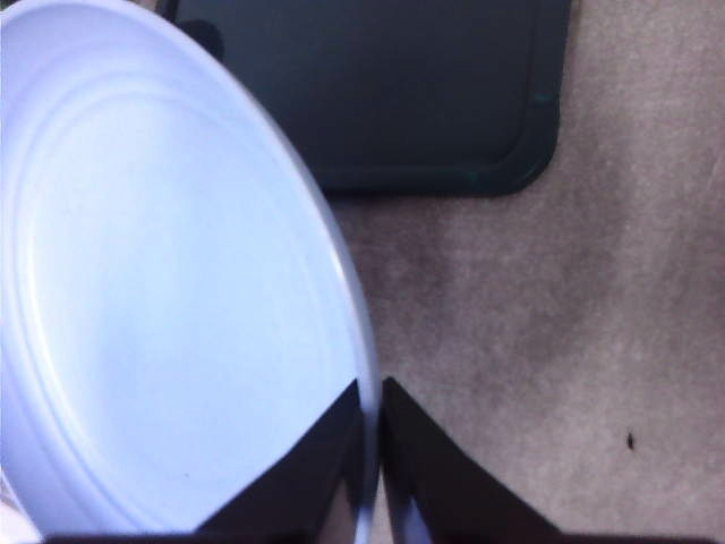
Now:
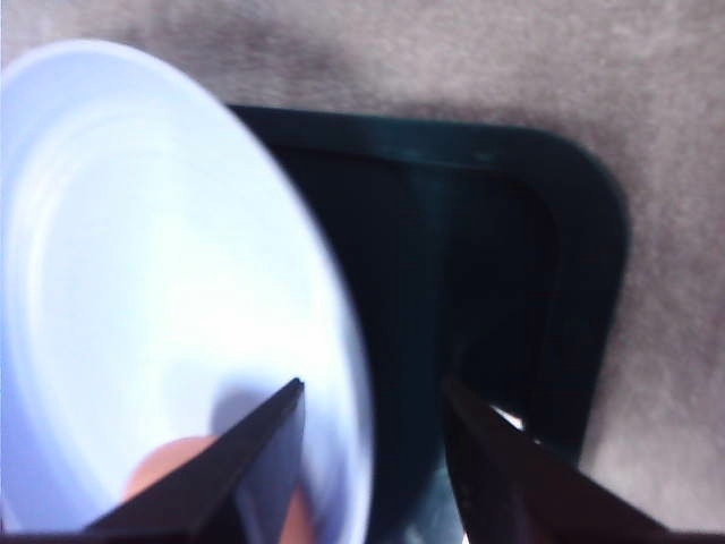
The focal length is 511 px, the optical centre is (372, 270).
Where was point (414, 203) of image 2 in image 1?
out of view
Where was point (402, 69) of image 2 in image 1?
out of view
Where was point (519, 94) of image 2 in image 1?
out of view
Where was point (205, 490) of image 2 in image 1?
on the gripper
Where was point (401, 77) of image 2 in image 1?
out of view
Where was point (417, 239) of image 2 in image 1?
out of view
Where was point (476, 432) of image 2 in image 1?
on the gripper
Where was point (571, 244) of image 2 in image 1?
out of view
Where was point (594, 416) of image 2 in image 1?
out of view
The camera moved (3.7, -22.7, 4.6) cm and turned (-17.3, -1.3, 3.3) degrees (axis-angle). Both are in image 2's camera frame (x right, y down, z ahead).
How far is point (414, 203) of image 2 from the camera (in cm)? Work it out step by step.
Same point in image 1: out of view, so can't triangulate
Depth by eye ≈ 12.8 cm
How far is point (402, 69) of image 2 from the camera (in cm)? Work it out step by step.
Same point in image 1: out of view, so can't triangulate
Depth by eye ≈ 12.6 cm
